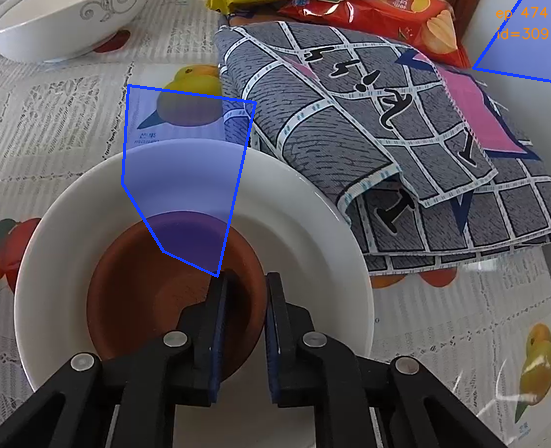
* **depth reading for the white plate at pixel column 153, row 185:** 111mm
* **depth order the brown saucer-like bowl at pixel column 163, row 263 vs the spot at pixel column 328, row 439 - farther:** the brown saucer-like bowl at pixel column 163, row 263
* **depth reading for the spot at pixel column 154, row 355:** 70mm
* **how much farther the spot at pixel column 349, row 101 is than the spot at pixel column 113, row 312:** 74mm
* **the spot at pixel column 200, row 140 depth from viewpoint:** 109mm
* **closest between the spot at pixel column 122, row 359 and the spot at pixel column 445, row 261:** the spot at pixel column 122, row 359
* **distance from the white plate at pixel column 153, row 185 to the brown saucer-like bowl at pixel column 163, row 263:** 32mm
